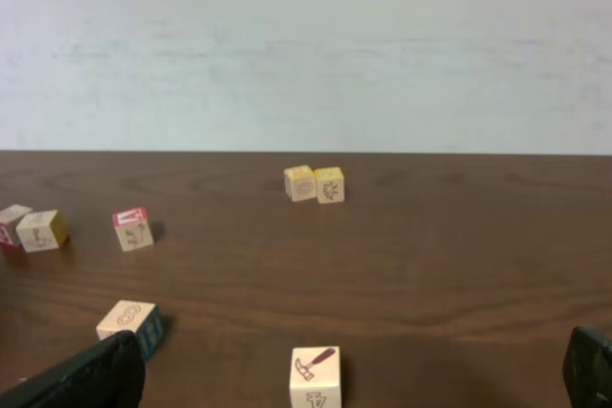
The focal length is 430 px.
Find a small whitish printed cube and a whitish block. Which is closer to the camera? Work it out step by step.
Small whitish printed cube: at (133, 316), depth ≈ 29.6 cm
Whitish block: at (42, 230), depth ≈ 40.8 cm
Depths: 29.6 < 40.8
Closer: small whitish printed cube
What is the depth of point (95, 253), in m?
0.414
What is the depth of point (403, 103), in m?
0.565
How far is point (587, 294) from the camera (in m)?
0.345
